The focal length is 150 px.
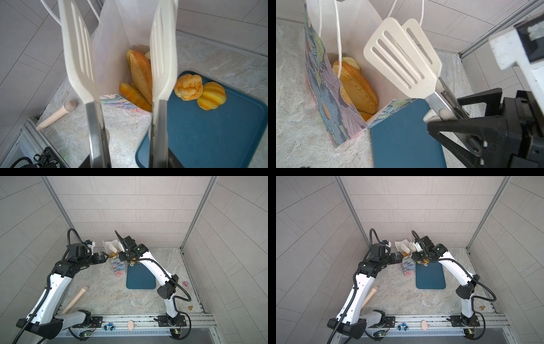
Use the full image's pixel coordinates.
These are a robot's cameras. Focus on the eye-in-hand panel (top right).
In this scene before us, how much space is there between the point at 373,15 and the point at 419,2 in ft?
1.138

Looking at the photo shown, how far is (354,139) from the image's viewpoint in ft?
1.353

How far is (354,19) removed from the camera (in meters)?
0.305

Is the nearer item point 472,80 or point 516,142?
point 516,142

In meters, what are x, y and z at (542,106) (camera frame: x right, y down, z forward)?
(0.109, 0.018, 0.151)

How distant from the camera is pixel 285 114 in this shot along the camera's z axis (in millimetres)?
333

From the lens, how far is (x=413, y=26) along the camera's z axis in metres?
0.209

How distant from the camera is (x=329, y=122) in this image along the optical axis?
321 mm

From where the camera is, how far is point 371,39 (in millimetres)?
160

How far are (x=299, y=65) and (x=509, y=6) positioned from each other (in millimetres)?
843

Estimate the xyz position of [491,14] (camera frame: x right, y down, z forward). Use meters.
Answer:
(0.340, -0.280, 0.741)

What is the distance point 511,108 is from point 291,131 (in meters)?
0.438

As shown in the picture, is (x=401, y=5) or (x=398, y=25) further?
(x=401, y=5)

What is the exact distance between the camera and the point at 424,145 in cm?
54.0

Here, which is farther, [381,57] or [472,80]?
[472,80]

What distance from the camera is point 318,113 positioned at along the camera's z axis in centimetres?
37.9

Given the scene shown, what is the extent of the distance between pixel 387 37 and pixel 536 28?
12.5 centimetres

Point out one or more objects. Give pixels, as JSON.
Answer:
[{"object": "paper bag", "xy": [330, 108]}]
